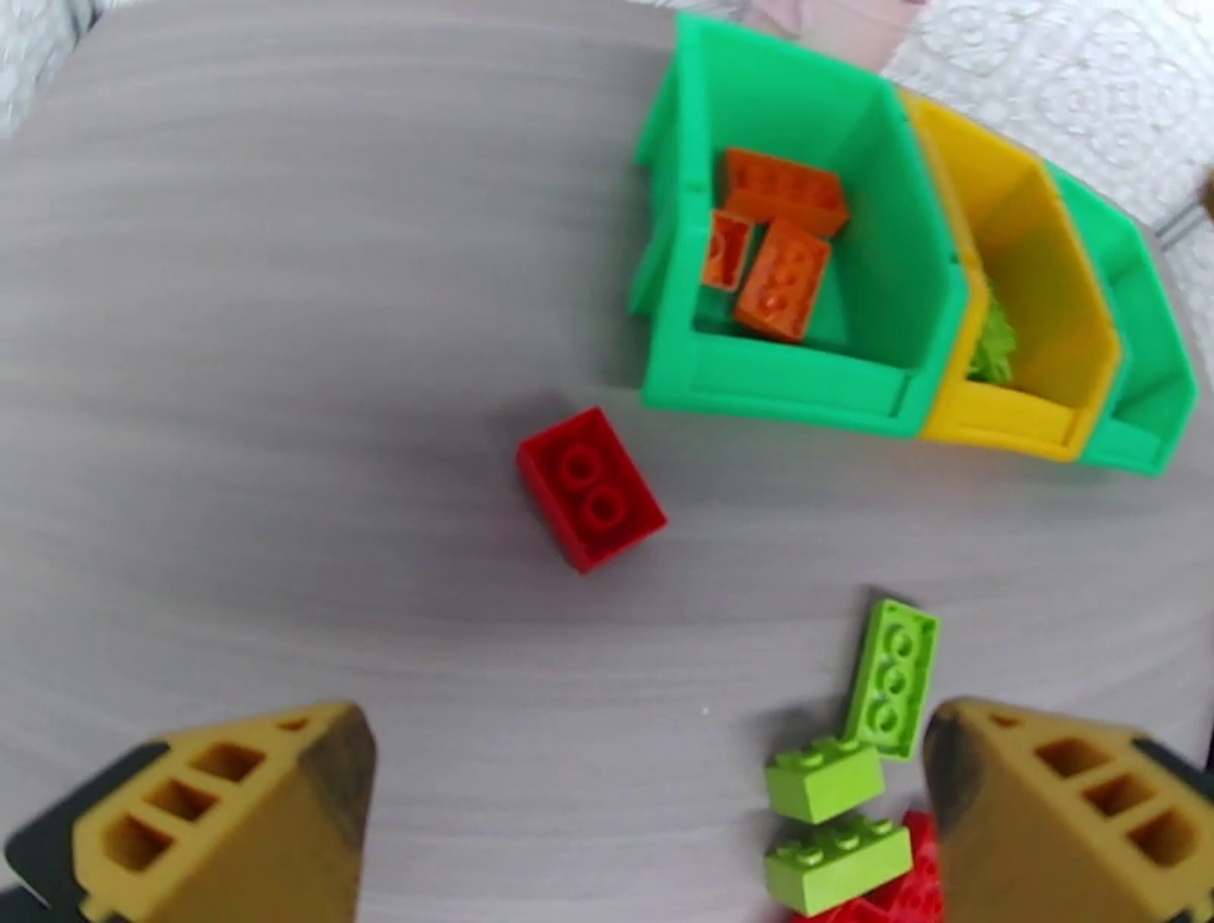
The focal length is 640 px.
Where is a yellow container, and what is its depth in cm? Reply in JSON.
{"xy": [1017, 239], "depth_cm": 31.9}
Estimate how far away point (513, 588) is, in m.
0.215
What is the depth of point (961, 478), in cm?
28.8
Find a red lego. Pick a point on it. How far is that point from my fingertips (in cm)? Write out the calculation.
Where the fingertips would meet: pixel (651, 752), depth ≈ 9.0 cm
Red lego: pixel (592, 495), depth ≈ 21.4 cm
Ahead = object depth - fingertip depth = 21.4 - 9.0 = 12.4 cm
Right of the fingertips ≈ -1.7 cm
Down from the fingertips ≈ -3.0 cm
Distance = sqrt(ahead^2 + right^2 + down^2) = sqrt(12.4^2 + (-1.7)^2 + (-3.0)^2) = 12.9 cm
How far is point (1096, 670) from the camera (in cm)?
27.5
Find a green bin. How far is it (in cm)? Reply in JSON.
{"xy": [739, 88], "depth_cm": 27.4}
